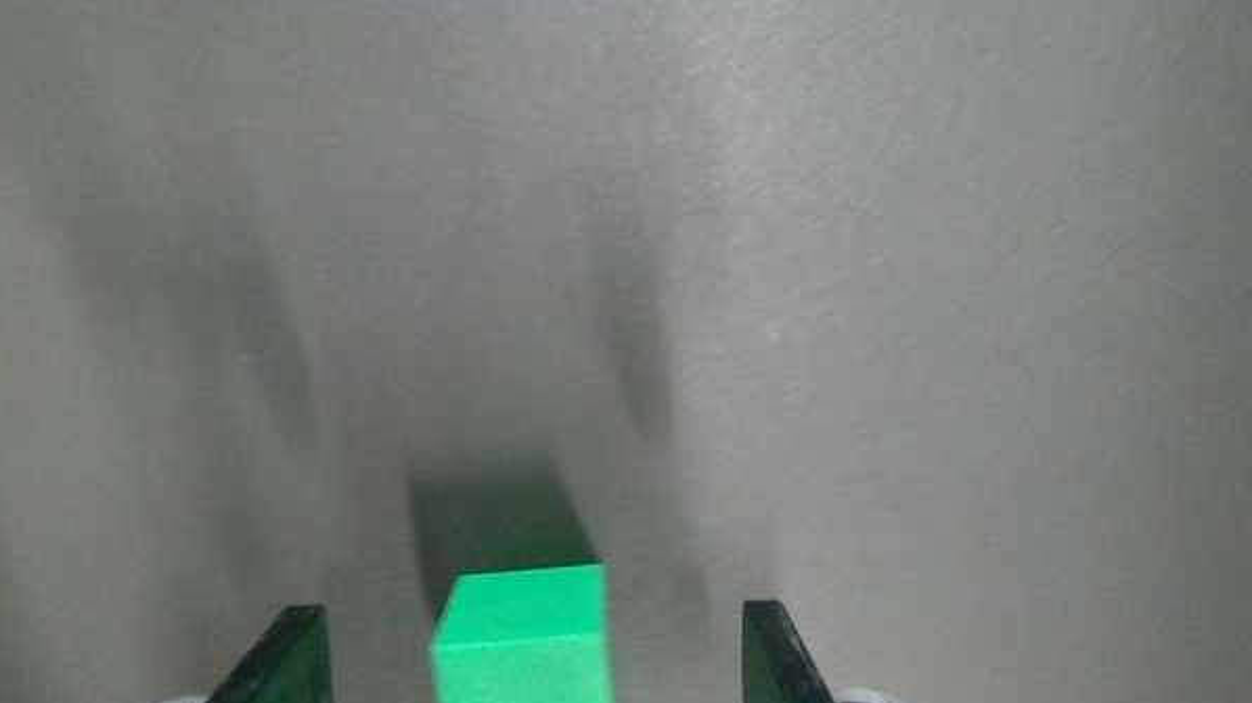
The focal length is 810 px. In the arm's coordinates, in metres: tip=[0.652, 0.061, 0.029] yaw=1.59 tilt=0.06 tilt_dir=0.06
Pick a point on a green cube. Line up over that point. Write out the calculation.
Green cube: at (520, 651)
Spot straight below the gripper: (537, 665)
Gap right in the image ≈ -0.004 m
Gap up in the image ≈ 0.005 m
Image right, in the arm's axes = (cos(yaw), sin(yaw)) = (cos(1.59), sin(1.59)) = (-0.019, 1.000)
Image up, in the arm's axes = (-sin(yaw), cos(yaw)) = (-1.000, -0.019)
Move = gap right * image right + gap up * image up = -0.004 * (-0.019, 1.000) + 0.005 * (-1.000, -0.019) = (-0.005, -0.004) m
Target = tip + move = (0.652, 0.061) + (-0.005, -0.004) = (0.647, 0.057) m
Length of the move = sqrt((-0.005)^2 + (-0.004)^2) = 0.006 m
Lined up before the move (within 0.02 m)? 0.006 < 0.02, so yes
